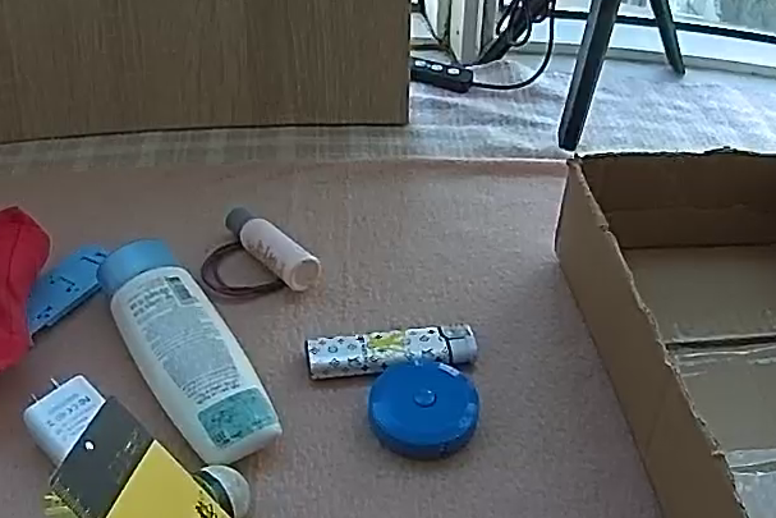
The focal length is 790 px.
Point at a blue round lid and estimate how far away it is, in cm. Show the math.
Location: (421, 402)
Edges: (368, 409), (478, 409)
Apparent span = 478 - 368 = 110 px
Actual span ≈ 4.8 cm
Distance = focal length · actual span / apparent span = 790 · 4.8 / 110 = 34.5 cm
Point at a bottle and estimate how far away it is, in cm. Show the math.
Location: (171, 333)
Edges: (143, 376), (225, 326)
Apparent span = √((225 - 143)² + (376 - 326)²) = 96 px
Actual span ≈ 4.4 cm
Distance = focal length · actual span / apparent span = 790 · 4.4 / 96 = 36.2 cm
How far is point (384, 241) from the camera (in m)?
0.44
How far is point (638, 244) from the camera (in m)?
0.43
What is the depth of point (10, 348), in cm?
35.2
